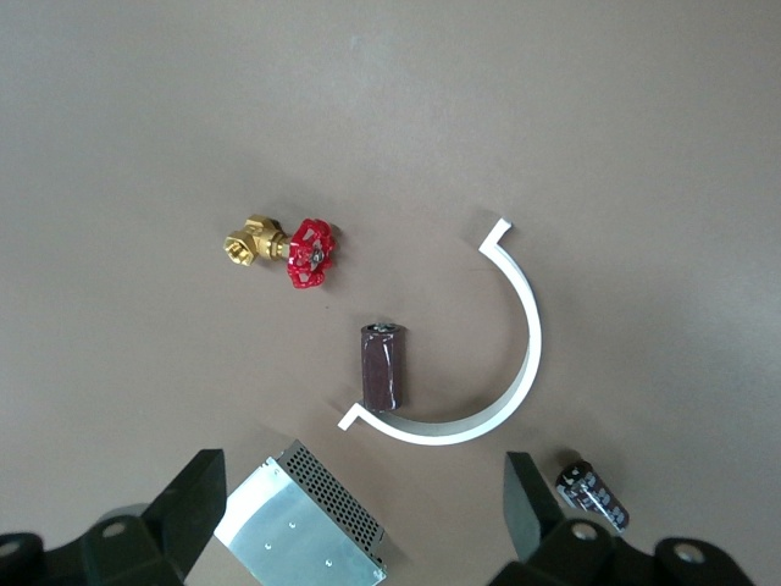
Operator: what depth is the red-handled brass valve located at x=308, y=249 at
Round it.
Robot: 13 inches
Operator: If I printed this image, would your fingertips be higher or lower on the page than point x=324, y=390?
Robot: lower
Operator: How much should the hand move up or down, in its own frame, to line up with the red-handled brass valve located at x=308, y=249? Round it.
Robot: up: 3 inches
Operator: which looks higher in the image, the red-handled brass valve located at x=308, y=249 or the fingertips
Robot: the red-handled brass valve located at x=308, y=249
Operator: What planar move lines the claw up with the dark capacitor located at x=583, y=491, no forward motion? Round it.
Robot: right: 6 inches; down: 3 inches
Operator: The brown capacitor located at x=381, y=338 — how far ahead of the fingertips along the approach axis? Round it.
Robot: 7 inches
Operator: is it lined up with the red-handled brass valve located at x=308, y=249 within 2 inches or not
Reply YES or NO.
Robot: NO
